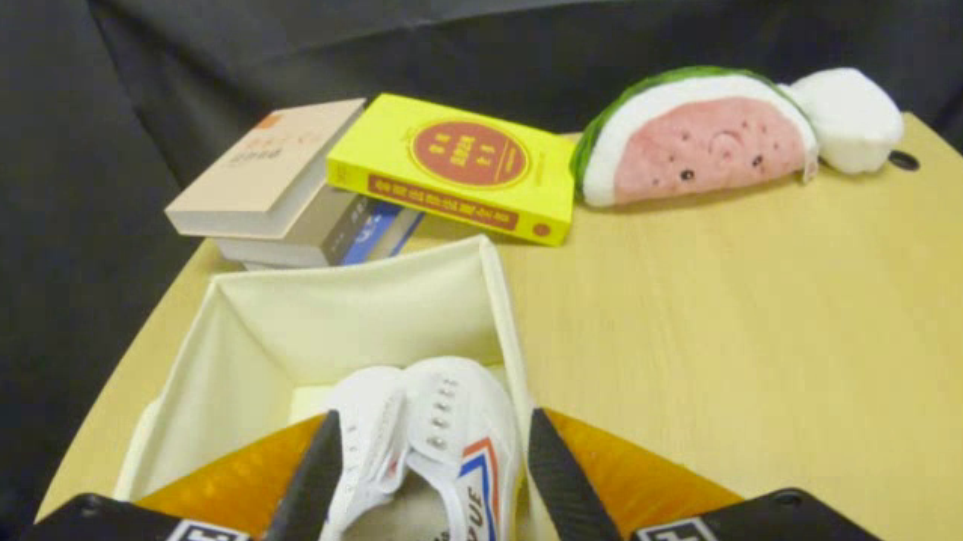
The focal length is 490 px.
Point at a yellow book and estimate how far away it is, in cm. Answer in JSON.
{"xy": [454, 166], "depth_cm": 49.3}
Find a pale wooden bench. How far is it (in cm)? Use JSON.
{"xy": [823, 335], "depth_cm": 29.7}
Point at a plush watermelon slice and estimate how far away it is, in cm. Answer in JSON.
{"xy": [703, 139], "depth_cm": 44.6}
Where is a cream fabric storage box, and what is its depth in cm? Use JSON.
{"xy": [311, 335], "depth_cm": 31.8}
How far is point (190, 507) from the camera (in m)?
0.078
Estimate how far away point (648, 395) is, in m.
0.309
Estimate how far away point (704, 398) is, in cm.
29.2
